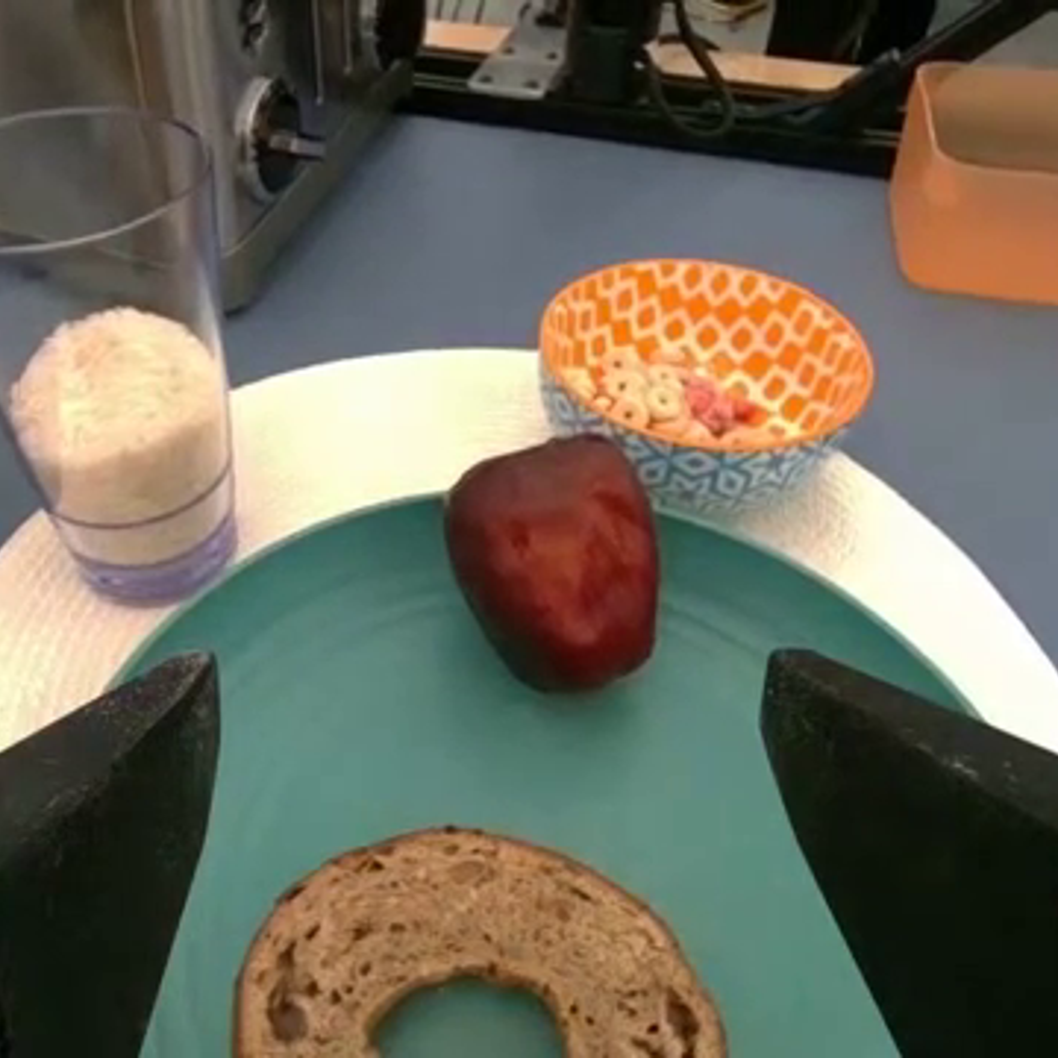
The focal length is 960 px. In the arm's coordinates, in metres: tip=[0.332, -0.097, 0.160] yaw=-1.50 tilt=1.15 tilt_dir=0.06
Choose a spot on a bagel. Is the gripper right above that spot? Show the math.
Bagel: at (477, 965)
Where the gripper would land: below the image
Gap right in the image ~ 0.013 m
Gap up in the image ~ 0.026 m
Image right, in the arm's axes = (cos(yaw), sin(yaw)) = (cos(-1.50), sin(-1.50)) = (0.071, -0.997)
Image up, in the arm's axes = (-sin(yaw), cos(yaw)) = (0.997, 0.071)
Move = gap right * image right + gap up * image up = 0.013 * (0.071, -0.997) + 0.026 * (0.997, 0.071) = (0.027, -0.011) m
Target = tip + move = (0.332, -0.097) + (0.027, -0.011) = (0.359, -0.108) m
Distance to move = sqrt(0.027**2 + (-0.011)**2) = 0.029 m
Lined up (within 0.02 m)? 0.029 >= 0.02, so no
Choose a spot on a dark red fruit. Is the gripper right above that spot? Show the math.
Dark red fruit: at (559, 559)
Where the gripper would land: below the image
Gap right in the image ~ 0.037 m
Gap up in the image ~ 0.122 m
Image right, in the arm's axes = (cos(yaw), sin(yaw)) = (cos(-1.50), sin(-1.50)) = (0.071, -0.997)
Image up, in the arm's axes = (-sin(yaw), cos(yaw)) = (0.997, 0.071)
Move = gap right * image right + gap up * image up = 0.037 * (0.071, -0.997) + 0.122 * (0.997, 0.071) = (0.124, -0.028) m
Target = tip + move = (0.332, -0.097) + (0.124, -0.028) = (0.456, -0.125) m
Distance to move = sqrt(0.124**2 + (-0.028)**2) = 0.127 m
Lined up (within 0.02 m)? 0.127 >= 0.02, so no
